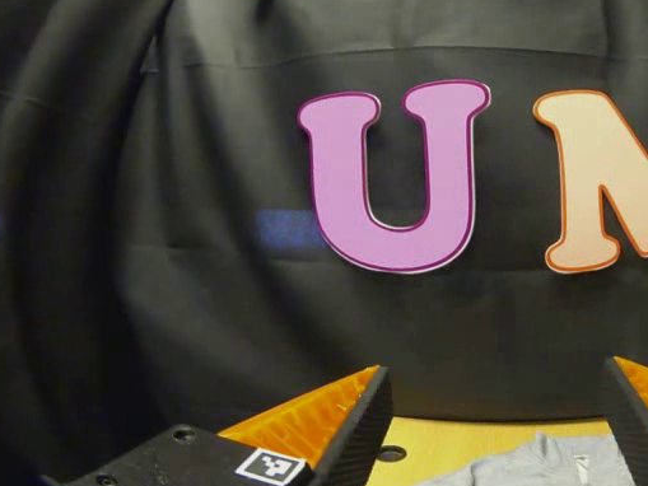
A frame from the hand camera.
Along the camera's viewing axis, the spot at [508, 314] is 55.3 cm out.
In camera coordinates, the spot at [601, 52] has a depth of 45.1 cm.
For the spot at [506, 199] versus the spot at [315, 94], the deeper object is the spot at [315, 94].
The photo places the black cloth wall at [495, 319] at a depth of 56.1 cm.
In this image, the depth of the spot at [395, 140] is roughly 58.0 cm.
